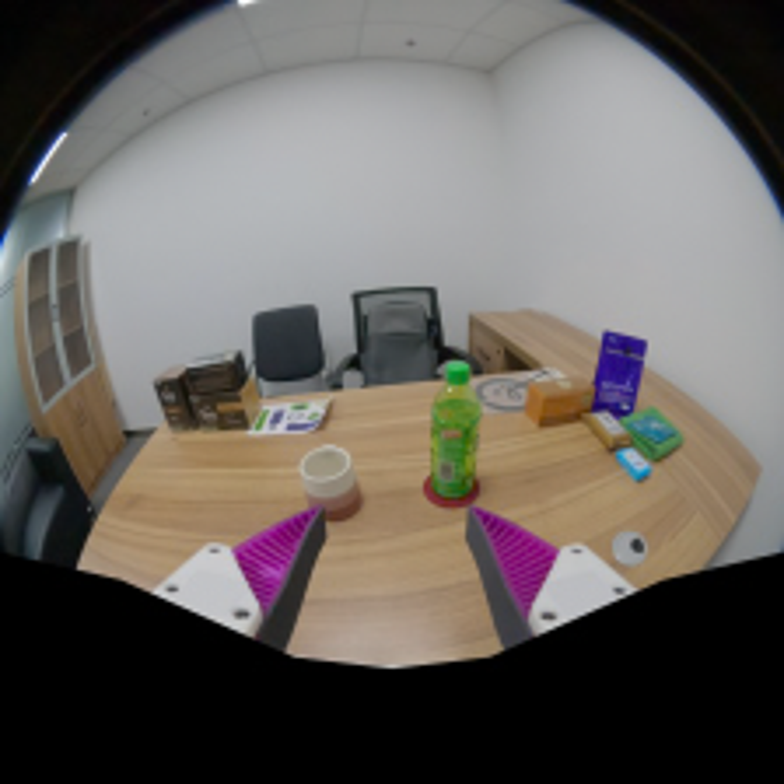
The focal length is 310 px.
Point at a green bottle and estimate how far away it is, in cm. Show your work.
Location: (456, 411)
Edge pixels: (432, 430), (477, 430)
Size in pixels = 477 − 432 = 45 px
Physical size ≈ 5.7 cm
Distance = focal length × physical size ÷ size in pixels = 310 × 5.7 ÷ 45 = 39.3 cm
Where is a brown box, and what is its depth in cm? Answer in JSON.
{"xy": [558, 400], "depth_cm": 54.9}
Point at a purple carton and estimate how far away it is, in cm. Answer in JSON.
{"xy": [621, 358], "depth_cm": 53.5}
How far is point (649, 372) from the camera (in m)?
0.776
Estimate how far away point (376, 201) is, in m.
1.524
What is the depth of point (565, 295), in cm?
132.0
